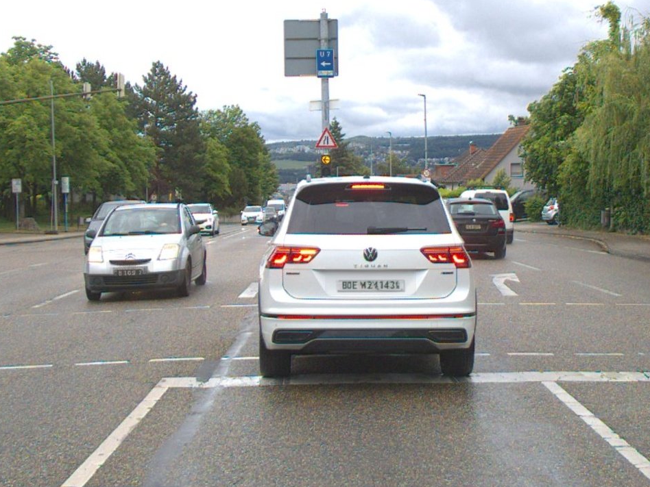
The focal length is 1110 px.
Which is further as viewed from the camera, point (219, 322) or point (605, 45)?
point (605, 45)

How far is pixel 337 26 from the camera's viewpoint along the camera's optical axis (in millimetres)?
40543

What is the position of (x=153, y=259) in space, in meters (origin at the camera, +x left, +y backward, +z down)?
(2.75, -17.87, 0.24)

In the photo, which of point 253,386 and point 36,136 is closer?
point 253,386

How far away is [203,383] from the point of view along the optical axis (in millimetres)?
9228

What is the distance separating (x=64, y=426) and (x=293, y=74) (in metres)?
33.9

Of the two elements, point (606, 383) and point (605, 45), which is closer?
point (606, 383)

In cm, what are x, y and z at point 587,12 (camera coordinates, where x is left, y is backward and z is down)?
(-1093, -4535, -916)

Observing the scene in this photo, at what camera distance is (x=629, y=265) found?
82.1ft

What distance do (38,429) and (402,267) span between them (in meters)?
2.91

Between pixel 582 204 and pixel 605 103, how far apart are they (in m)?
11.7

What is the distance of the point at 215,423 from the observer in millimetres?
7585

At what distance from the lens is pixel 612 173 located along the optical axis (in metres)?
39.2

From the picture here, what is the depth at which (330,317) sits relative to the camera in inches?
337

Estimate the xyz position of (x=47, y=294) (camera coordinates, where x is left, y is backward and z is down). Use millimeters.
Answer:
(4827, -19514, 843)

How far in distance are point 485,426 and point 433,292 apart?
1312 mm

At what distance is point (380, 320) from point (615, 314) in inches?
266

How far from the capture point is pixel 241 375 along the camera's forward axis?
9604mm

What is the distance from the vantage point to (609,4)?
4492cm

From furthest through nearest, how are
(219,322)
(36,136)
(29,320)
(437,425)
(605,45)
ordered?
(36,136), (605,45), (29,320), (219,322), (437,425)

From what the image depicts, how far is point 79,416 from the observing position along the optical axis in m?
7.91

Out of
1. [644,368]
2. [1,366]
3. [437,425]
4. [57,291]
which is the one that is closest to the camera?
[437,425]

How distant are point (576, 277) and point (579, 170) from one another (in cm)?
2593
